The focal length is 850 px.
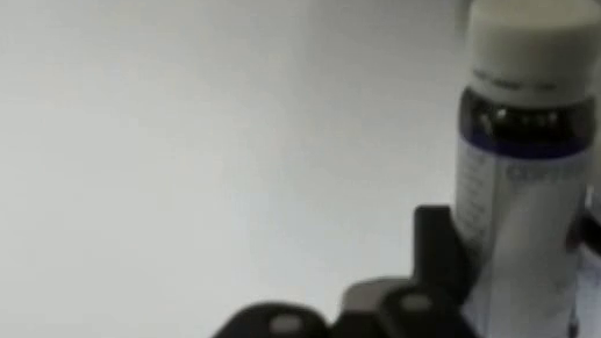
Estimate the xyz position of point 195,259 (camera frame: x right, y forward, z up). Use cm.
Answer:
(-3.4, 29.5, -3.1)

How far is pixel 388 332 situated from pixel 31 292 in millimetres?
232

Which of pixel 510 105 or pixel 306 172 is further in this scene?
pixel 306 172

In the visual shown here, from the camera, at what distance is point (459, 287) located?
0.14 metres

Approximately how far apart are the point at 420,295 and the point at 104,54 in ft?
0.60

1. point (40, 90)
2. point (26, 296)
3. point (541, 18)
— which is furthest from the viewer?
point (26, 296)

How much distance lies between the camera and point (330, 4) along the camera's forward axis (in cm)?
25.1

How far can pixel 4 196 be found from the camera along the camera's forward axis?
31.1 centimetres

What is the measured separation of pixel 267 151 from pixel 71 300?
0.10 metres

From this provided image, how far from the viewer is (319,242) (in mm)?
278

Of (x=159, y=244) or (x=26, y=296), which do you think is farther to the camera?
(x=26, y=296)

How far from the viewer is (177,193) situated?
11.37 inches

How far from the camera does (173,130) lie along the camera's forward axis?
0.28 m

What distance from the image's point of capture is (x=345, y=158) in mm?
265

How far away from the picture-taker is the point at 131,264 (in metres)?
0.30

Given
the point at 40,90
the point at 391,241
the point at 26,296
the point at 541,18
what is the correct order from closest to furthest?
the point at 541,18 < the point at 391,241 < the point at 40,90 < the point at 26,296

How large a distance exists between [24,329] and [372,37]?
0.568 feet

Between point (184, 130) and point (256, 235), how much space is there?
0.134ft

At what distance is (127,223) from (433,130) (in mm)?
111

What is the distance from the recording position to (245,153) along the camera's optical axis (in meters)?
0.28

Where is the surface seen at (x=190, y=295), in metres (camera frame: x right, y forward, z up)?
(-0.037, 0.301, -0.043)

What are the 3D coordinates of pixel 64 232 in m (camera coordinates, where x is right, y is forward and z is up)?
(-0.080, 0.308, -0.022)

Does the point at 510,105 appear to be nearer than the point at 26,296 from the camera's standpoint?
Yes
